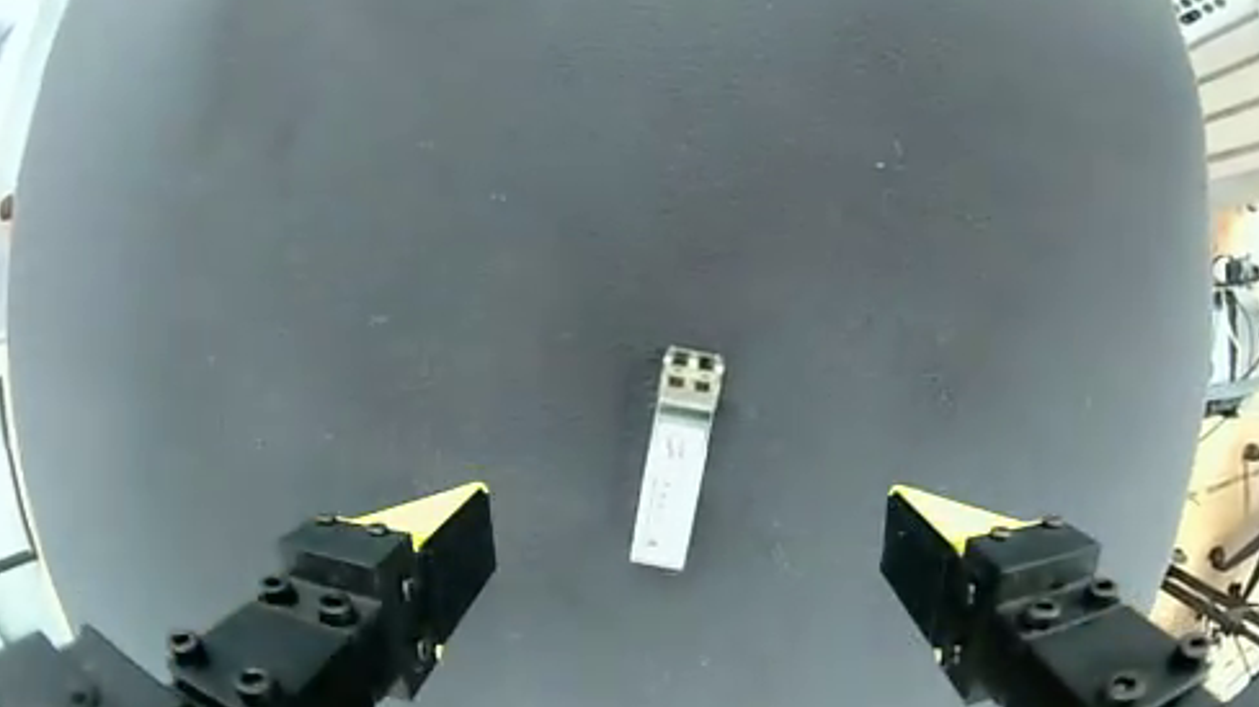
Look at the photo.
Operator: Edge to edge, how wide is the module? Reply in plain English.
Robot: Maybe 1.4 centimetres.
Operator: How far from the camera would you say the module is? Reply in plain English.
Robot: Depth: 12.3 centimetres.
